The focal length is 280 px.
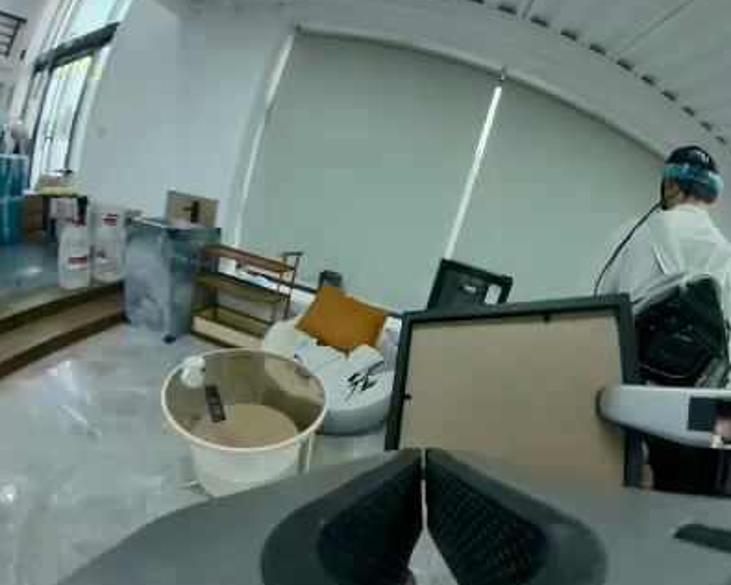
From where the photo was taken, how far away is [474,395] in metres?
0.210

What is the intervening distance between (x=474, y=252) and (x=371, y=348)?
1118 millimetres

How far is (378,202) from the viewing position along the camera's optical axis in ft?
7.109

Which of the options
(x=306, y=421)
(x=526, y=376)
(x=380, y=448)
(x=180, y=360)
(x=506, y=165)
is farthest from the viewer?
(x=506, y=165)

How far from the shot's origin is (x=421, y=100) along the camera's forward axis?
1.969m

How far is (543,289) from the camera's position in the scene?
203.0 centimetres

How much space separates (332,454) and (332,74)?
2.721 meters

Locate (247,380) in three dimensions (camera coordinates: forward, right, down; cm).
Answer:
(125.1, -56.1, 40.0)

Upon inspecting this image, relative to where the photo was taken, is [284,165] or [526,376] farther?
[284,165]

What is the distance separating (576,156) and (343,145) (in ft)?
6.278

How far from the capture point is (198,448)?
2.761 ft

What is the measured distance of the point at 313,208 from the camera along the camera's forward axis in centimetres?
225.9

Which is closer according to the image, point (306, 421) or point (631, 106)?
point (306, 421)

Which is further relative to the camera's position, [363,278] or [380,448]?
[363,278]

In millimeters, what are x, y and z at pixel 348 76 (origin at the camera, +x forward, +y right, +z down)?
(2028, -194, -1765)

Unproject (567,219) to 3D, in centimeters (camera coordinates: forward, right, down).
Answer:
(190.0, 162.4, -63.8)

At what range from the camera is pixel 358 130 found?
6.861ft

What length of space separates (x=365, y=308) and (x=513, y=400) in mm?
1794

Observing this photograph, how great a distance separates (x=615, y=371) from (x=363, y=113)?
95.59 inches

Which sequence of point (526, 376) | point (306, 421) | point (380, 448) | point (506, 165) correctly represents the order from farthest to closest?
point (506, 165)
point (380, 448)
point (306, 421)
point (526, 376)

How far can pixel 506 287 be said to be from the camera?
1318 mm

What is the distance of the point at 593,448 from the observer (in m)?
0.142

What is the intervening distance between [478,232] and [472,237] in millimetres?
63
